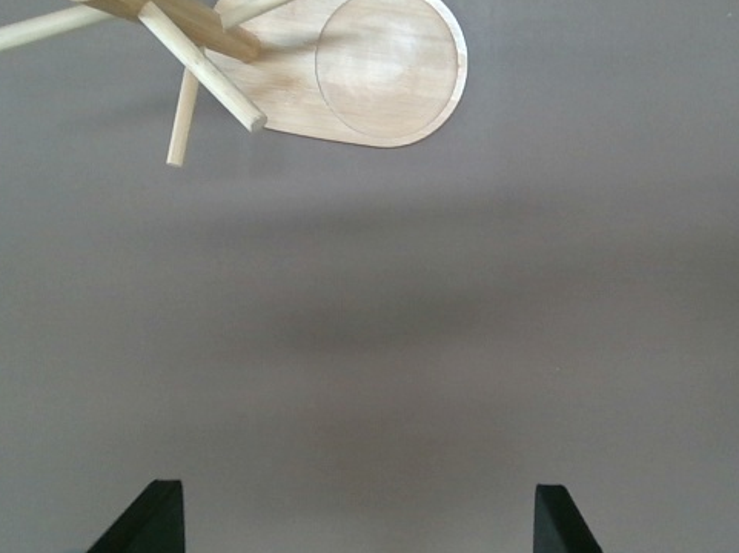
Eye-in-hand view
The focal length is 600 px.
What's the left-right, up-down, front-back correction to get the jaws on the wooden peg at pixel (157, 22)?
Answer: The wooden peg at pixel (157, 22) is 0.10 m left, 0.16 m up and 0.11 m forward.
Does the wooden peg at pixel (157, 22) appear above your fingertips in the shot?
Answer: Yes.
